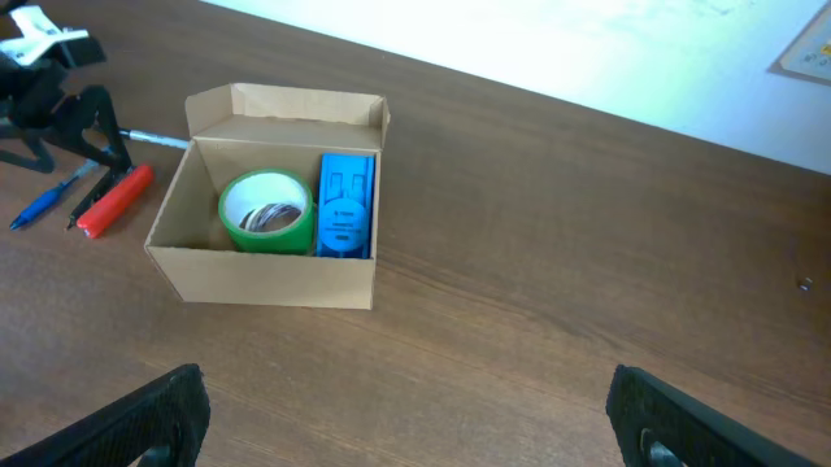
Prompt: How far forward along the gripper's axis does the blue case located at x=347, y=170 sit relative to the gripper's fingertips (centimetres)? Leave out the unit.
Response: 35.1

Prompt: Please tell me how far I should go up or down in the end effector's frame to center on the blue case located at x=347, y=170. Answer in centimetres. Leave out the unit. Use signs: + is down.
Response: 5.2

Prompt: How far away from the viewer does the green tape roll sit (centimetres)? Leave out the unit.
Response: 43.9

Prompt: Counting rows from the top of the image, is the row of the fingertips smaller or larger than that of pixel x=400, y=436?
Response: smaller

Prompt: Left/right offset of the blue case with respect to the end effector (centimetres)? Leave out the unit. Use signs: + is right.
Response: -6.9

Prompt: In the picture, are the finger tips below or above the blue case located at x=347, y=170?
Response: below

